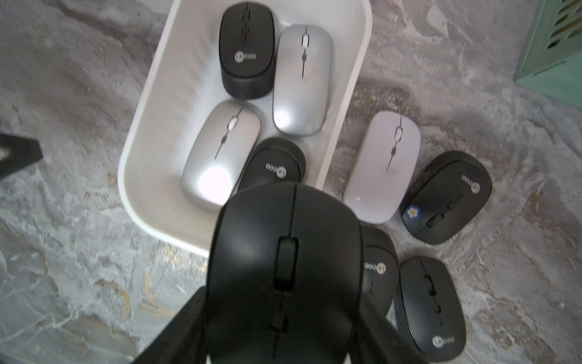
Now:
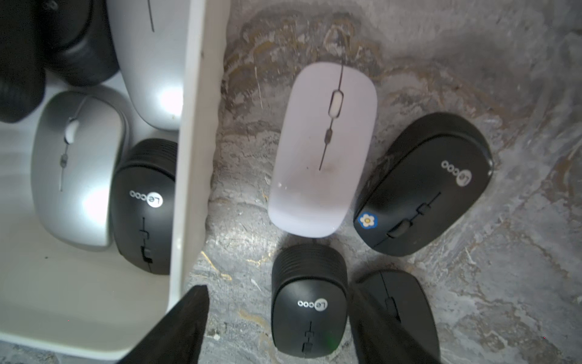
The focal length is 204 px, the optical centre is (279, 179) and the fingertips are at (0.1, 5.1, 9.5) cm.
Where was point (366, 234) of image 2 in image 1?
[410, 224]
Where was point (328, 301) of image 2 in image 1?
[386, 266]
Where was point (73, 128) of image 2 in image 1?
[233, 122]
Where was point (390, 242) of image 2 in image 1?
[427, 231]
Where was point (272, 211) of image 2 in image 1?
[348, 198]
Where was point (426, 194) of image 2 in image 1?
[453, 195]
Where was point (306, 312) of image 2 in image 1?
[370, 273]
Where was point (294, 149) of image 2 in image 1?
[371, 156]
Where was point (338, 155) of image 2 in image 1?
[398, 164]
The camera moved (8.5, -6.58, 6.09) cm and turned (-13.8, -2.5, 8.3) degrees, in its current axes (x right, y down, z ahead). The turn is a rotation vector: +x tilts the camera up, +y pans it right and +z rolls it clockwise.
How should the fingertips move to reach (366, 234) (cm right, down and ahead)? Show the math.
Match in image 1: (410, 224)
Lens distortion: small
Without the rotation = (410, 224) rotated by (13.8, 2.5, -8.3) degrees = (423, 155)
Parallax in y = 155 - 234 = -79 px
Pixels from centre = 155 - 179 = -24 px
Depth = (focal length * move down - pixels from centre * move ahead) / parallax = (204 * (-6.58) - (-24) * 6.09) / (-79) = (-1342.32 - (-146.16)) / (-79) = -1196.16 / (-79) = 15.1 cm
Right of the camera ≈ 6.5 cm
Down from the camera ≈ 3.8 cm
Offset = (right, down, depth) - fingertips = (6.5, 3.8, 15.1) - (0.1, 5.1, 9.5) = (6.4, -1.3, 5.6) cm
Would closing now pinch that exact spot? no
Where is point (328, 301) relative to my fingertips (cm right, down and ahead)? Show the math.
Match in image 1: (386, 266)
Lens distortion: small
Without the rotation = (386, 266) rotated by (13.8, 2.5, -8.3) degrees = (398, 198)
Parallax in y = 198 - 301 = -103 px
Pixels from centre = 198 - 179 = 19 px
Depth = (focal length * move down - pixels from centre * move ahead) / parallax = (204 * (-6.58) - 19 * 6.09) / (-103) = (-1342.32 - 115.71) / (-103) = -1458.03 / (-103) = 14.2 cm
Right of the camera ≈ 3.4 cm
Down from the camera ≈ 8.0 cm
Offset = (right, down, depth) - fingertips = (3.4, 8.0, 14.2) - (0.1, 5.1, 9.5) = (3.3, 2.9, 4.7) cm
Would closing now pinch that exact spot? no
